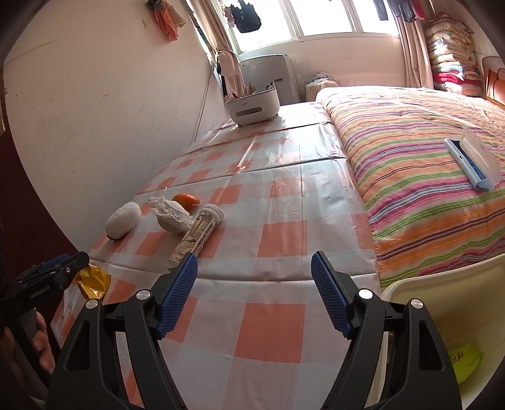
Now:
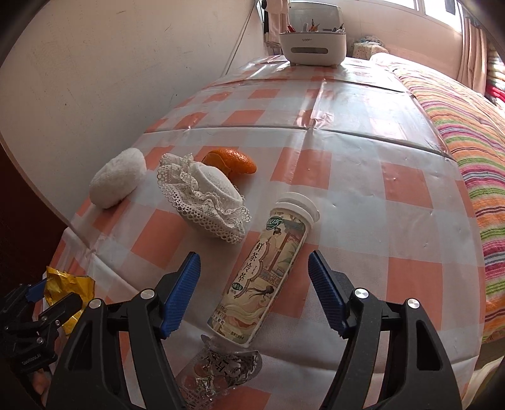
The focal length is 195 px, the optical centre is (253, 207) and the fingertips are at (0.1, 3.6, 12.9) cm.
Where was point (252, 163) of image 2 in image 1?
[197, 199]
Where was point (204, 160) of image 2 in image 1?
[172, 200]
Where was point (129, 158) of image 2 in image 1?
[130, 206]
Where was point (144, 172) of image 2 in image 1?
[140, 215]
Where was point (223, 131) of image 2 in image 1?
[185, 187]
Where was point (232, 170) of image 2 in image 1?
[187, 203]
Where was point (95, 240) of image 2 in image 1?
[110, 257]
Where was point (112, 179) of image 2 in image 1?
[121, 218]
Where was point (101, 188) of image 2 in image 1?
[114, 224]
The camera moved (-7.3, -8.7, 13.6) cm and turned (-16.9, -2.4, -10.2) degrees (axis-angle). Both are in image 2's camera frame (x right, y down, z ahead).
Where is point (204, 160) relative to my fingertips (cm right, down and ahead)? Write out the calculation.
In image 1: (172, 200)
Lens distortion: small
Without the rotation = (172, 200) rotated by (16.9, 2.4, 10.2) degrees = (184, 126)
Parallax in y = 126 - 160 = -34 px
Pixels from centre = 126 - 207 = -81 px
Depth = (focal length × move down - pixels from centre × move ahead) / parallax = (195 × (-8.7) - (-81) × 13.6) / (-34) = (-1696.5 - (-1101.6)) / (-34) = -594.9 / (-34) = 17.5 cm
Right of the camera ≈ -4.6 cm
Down from the camera ≈ -4.4 cm
Offset = (right, down, depth) - fingertips = (-4.6, -4.4, 17.5) - (0.1, 3.6, 12.9) = (-4.7, -8.0, 4.6) cm
Between the fingers? no
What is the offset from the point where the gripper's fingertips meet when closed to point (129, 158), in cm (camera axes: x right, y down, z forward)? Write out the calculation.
In image 1: (130, 206)
Lens distortion: too large to triangulate
Estimated depth ≈ 20.7 cm
Right of the camera ≈ -15.8 cm
Down from the camera ≈ -6.3 cm
Offset = (right, down, depth) - fingertips = (-15.8, -6.3, 20.7) - (0.1, 3.6, 12.9) = (-15.9, -9.9, 7.8) cm
Between the fingers? no
